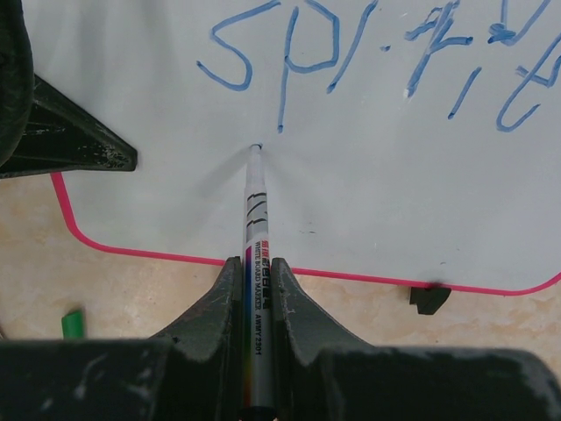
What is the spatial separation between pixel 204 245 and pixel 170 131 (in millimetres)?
92

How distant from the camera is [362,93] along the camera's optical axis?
0.169 metres

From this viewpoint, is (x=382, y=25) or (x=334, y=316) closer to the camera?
(x=382, y=25)

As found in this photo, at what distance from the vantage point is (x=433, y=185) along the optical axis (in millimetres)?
212

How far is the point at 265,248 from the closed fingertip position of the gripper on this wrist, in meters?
0.013

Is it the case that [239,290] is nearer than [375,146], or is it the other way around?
[239,290]

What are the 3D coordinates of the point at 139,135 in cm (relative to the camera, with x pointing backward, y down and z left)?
(-18.5, -3.7, 7.0)

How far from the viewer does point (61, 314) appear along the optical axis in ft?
0.873

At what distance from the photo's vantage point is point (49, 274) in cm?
26.3

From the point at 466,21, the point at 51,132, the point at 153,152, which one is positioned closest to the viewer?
the point at 466,21

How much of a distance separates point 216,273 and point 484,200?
0.187 meters

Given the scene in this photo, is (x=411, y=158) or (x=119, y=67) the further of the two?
(x=411, y=158)

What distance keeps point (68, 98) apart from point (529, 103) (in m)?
0.209

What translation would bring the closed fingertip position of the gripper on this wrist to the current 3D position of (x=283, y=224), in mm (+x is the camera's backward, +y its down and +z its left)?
(-88, -13, -9)

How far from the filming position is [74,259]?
26.6 cm

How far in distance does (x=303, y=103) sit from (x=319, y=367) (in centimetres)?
15.2

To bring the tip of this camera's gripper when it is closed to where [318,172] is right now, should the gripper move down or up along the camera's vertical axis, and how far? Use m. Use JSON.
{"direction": "up", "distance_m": 0.042}

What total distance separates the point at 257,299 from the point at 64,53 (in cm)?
13.0

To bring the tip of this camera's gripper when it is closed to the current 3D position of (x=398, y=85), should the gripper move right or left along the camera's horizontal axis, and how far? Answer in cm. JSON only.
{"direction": "right", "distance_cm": 5.9}

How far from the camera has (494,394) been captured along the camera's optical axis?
3.2 centimetres

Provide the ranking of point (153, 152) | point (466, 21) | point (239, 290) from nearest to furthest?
point (239, 290)
point (466, 21)
point (153, 152)

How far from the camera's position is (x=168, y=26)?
145mm

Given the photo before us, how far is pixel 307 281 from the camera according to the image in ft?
0.983

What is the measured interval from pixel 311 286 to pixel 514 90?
19.1 centimetres

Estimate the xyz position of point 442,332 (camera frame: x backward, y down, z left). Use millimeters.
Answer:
(-326, 105, -138)

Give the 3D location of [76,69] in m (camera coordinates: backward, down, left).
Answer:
(-0.158, -0.060, 0.087)

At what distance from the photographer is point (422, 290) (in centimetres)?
29.9
